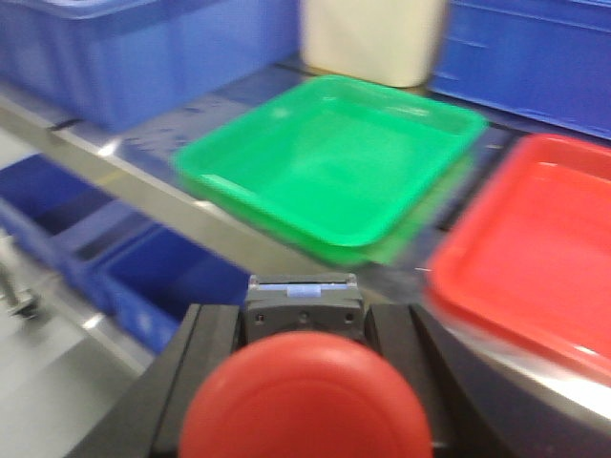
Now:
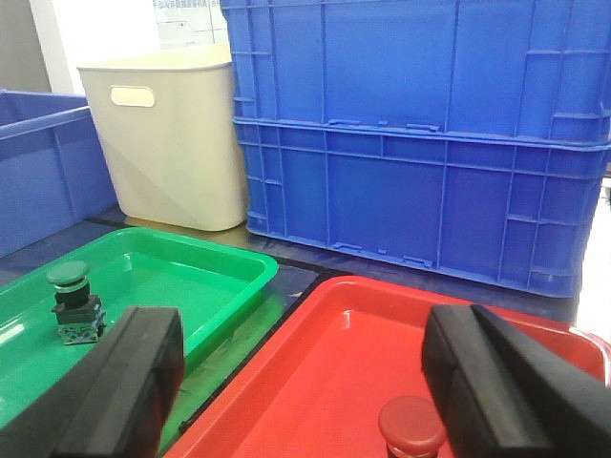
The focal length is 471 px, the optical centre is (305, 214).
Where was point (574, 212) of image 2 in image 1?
out of view
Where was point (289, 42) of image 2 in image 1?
out of view
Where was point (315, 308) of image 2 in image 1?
[531, 157]
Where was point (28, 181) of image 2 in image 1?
[242, 22]
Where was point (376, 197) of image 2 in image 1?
[583, 68]
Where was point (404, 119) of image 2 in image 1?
out of view
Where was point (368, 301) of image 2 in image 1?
[571, 158]
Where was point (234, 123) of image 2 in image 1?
out of view
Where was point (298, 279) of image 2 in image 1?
[492, 135]
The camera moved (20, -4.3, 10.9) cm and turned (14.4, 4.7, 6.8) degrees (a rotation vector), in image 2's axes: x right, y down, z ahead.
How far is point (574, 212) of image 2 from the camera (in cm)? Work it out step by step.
Match in image 1: out of view, so can't triangulate
Depth ≈ 45.0 cm
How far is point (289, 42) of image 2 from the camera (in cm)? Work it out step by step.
Match in image 1: out of view, so can't triangulate
Depth ≈ 52.7 cm
